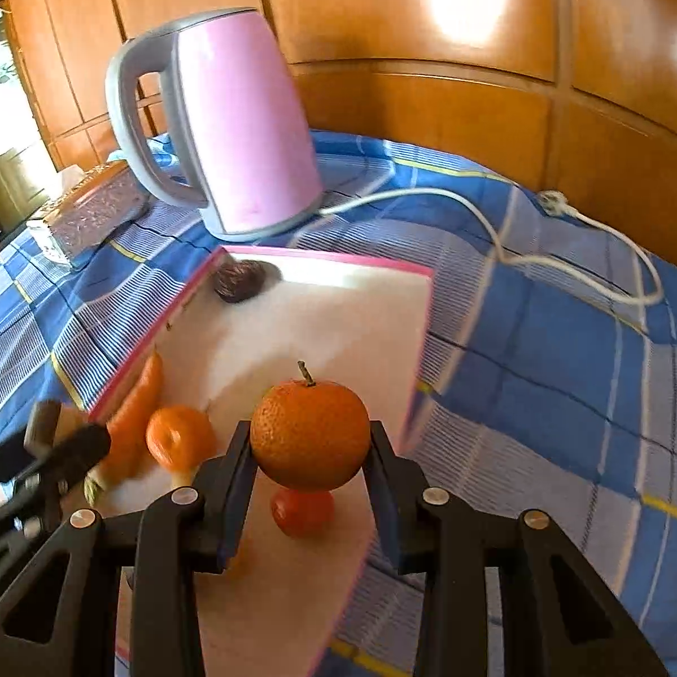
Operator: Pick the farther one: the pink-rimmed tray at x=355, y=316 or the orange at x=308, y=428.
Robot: The pink-rimmed tray.
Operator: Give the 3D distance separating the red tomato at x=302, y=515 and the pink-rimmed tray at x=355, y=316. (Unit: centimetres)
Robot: Around 15.1 centimeters.
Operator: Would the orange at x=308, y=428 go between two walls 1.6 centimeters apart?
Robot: No.
